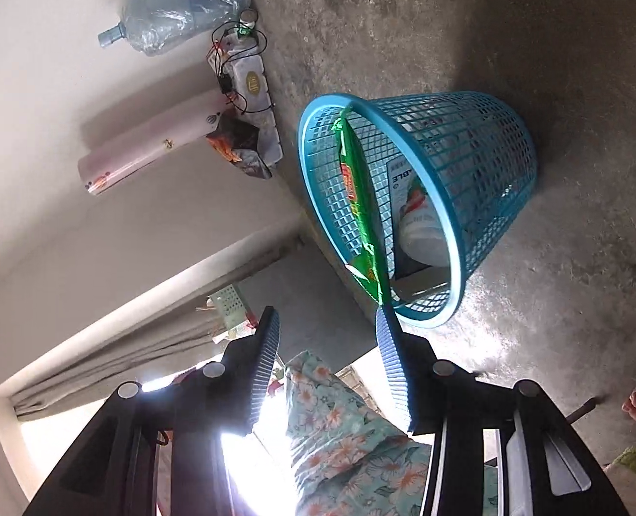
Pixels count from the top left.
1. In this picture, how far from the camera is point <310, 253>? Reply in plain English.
About 136.6 cm.
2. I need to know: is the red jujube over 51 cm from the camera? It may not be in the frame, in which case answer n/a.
n/a
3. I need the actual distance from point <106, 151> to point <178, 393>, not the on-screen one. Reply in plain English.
approx 124.1 cm
